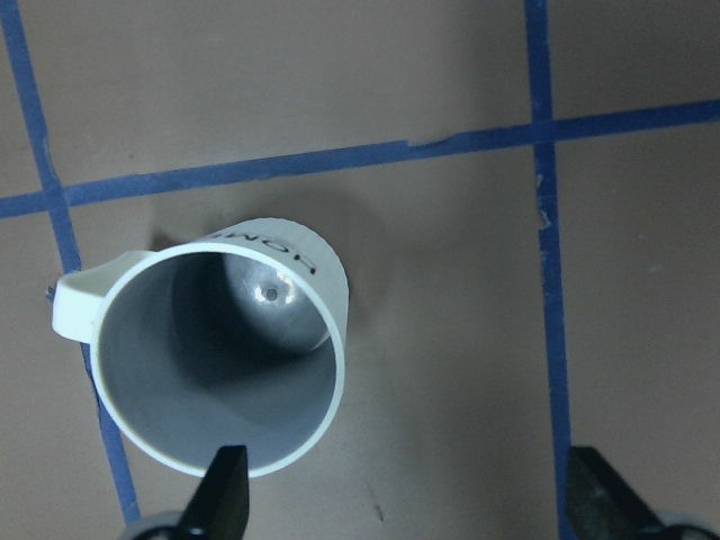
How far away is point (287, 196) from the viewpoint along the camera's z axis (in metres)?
0.254

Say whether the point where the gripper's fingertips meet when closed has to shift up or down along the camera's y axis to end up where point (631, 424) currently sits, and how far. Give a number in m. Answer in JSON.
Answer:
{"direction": "down", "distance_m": 0.024}

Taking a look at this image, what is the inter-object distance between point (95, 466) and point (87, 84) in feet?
0.663

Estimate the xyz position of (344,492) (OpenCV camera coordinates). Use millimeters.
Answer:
(-10, 122, 290)

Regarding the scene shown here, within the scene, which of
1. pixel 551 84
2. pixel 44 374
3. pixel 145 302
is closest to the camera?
pixel 145 302

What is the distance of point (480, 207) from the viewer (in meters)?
0.254

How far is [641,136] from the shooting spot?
24.5cm

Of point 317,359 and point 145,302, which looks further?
point 317,359

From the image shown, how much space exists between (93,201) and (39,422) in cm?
12.8

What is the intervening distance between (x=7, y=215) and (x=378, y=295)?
0.621 feet

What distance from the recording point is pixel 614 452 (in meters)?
0.281

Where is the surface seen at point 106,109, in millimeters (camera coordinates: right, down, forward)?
(-122, -77, 247)

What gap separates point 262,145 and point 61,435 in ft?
0.638

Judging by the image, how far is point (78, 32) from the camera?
24.0 cm

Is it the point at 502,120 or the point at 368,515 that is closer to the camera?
the point at 502,120

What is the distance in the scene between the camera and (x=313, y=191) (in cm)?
25.4

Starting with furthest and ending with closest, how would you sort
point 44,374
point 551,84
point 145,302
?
point 44,374 > point 551,84 > point 145,302

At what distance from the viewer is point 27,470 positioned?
0.953 feet

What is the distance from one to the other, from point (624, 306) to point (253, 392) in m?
0.187

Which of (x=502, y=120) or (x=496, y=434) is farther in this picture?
(x=496, y=434)

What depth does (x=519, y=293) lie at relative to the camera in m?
0.263

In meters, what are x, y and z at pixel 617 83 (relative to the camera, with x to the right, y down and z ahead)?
(0.117, -0.087, 0.240)

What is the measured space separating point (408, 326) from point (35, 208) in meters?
0.195

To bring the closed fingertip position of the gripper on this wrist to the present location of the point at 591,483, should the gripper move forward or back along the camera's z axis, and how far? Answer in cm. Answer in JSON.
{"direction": "back", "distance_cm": 3.1}

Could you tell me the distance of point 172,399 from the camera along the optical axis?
20.5cm

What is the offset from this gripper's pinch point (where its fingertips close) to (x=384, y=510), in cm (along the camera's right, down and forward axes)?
(-0.1, 7.6, 13.1)

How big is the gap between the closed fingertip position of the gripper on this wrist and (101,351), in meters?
0.105
